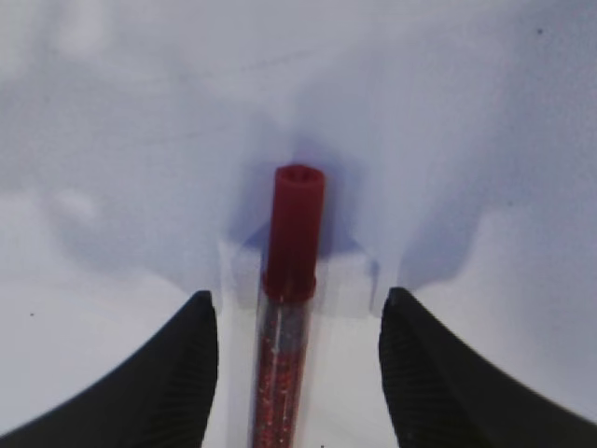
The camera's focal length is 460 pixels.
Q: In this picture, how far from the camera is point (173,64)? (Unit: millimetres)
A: 100 millimetres
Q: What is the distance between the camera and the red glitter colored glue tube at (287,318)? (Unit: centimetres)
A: 11.6 centimetres
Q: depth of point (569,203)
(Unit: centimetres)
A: 11.1 centimetres
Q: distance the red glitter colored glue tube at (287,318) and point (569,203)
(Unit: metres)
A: 0.074 metres
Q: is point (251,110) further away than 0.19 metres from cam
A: No
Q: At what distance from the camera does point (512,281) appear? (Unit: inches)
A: 4.8 inches
